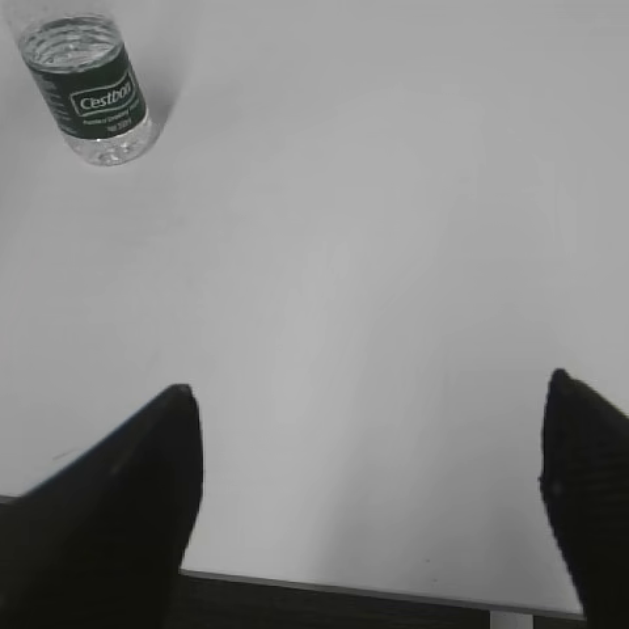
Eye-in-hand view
What's the horizontal offset of the green label from the tool tip in this view? Answer in millimetres. left 170
Is the green label still farther away than 100 mm along the line the tool tip is pointing? Yes.
Give the distance from the end effector fingertips to the bottle. Answer in millimetres. Digits only. 358
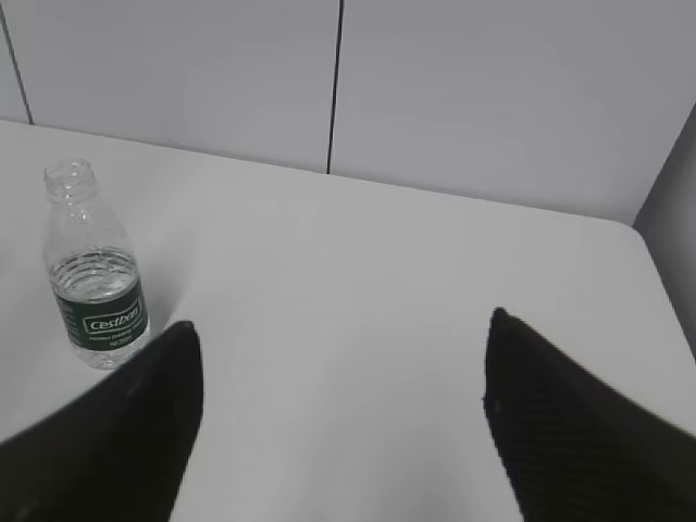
What's the horizontal offset of the green label from the tool tip in this view? Answer in millimetres. left 178
Is the bottle still farther away than 500 mm along the line the tool tip is pointing? No.
